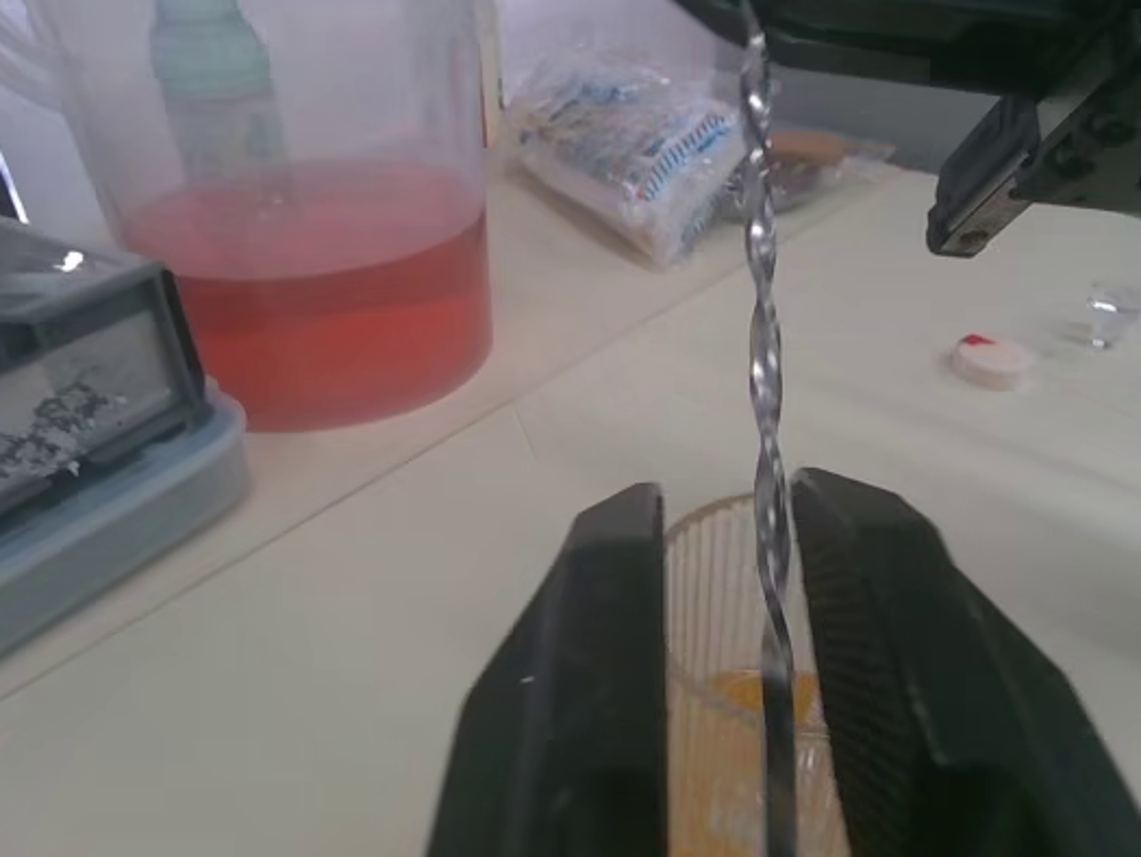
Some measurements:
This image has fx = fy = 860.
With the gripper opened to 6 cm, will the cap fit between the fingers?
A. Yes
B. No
A
